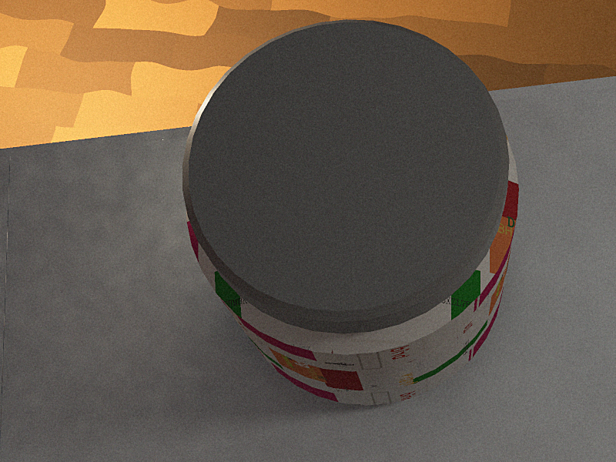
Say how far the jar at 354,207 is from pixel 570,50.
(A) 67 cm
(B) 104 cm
A
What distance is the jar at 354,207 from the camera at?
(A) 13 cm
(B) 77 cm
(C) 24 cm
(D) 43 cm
C
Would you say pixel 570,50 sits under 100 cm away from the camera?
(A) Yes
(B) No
A
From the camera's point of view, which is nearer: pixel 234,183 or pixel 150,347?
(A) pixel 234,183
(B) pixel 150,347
A
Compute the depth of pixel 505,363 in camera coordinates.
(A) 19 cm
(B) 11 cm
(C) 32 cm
C
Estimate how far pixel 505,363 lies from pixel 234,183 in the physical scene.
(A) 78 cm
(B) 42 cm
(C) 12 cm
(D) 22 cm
C
